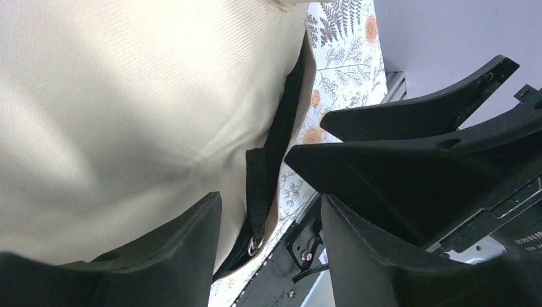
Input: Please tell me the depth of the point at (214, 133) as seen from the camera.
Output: I'd estimate 13.9 centimetres.
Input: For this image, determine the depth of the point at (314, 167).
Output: It's roughly 15.7 centimetres from the lens.
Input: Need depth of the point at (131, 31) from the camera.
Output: 9.5 centimetres.
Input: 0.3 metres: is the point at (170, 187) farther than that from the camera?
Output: No.
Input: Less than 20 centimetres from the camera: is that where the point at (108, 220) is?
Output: Yes.
